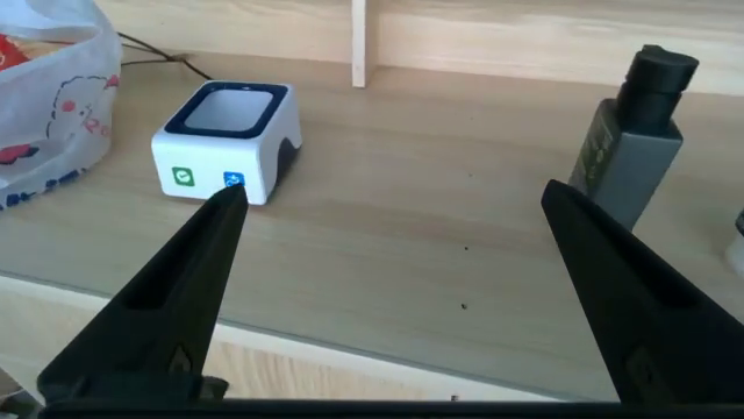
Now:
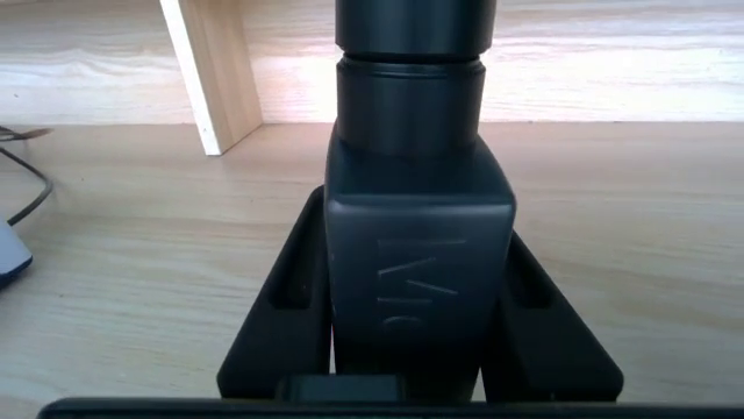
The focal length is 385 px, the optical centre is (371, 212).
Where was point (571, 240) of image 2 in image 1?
hidden
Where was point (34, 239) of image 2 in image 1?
hidden
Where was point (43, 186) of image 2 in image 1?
hidden
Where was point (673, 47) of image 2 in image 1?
[699, 37]
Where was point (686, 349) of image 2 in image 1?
[687, 201]
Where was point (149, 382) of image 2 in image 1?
[430, 201]
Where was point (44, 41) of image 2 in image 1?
out of view
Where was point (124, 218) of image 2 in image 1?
[333, 125]
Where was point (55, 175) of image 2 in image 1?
hidden
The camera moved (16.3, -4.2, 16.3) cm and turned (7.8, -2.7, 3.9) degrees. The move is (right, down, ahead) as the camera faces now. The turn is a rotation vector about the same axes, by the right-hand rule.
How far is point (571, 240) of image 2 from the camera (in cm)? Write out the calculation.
In image 1: hidden, so can't triangulate
Depth by eye ≈ 22.7 cm
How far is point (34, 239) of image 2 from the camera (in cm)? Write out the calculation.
In image 1: hidden, so can't triangulate
Depth by eye ≈ 28.3 cm
